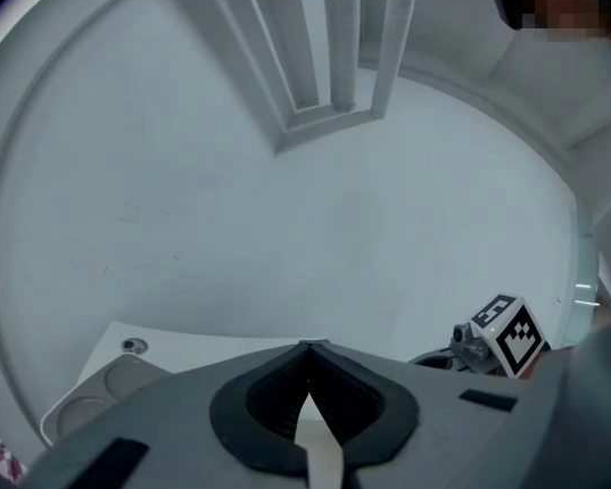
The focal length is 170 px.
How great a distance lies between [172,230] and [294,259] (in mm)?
537

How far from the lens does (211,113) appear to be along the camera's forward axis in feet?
1.511

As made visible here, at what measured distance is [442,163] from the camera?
77.3 centimetres

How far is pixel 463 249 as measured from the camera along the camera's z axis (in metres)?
0.696

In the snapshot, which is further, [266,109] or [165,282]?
[266,109]

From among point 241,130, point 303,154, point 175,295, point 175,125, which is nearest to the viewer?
point 175,125

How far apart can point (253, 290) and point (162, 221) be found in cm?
55.3

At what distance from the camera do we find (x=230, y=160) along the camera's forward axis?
2.094ft

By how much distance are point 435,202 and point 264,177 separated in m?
0.922

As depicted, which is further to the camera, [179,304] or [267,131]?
[267,131]

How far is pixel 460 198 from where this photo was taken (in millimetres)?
731

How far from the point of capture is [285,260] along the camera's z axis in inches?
33.44

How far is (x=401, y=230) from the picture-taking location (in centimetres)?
77.0

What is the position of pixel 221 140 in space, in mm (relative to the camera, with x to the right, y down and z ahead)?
(-307, -388, 553)

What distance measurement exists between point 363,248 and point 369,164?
1.482ft

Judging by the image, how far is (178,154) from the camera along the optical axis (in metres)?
0.412

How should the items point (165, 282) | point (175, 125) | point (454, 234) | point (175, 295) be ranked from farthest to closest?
point (454, 234) → point (175, 295) → point (165, 282) → point (175, 125)

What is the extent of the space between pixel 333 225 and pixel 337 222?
2.4 cm

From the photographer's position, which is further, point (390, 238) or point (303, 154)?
point (303, 154)

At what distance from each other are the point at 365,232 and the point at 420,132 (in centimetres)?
72.6

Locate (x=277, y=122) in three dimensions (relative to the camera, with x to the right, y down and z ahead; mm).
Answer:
(-157, -682, 851)

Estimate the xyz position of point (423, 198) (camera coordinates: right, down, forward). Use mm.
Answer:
(601, -245, 769)

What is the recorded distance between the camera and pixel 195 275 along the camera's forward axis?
0.616m
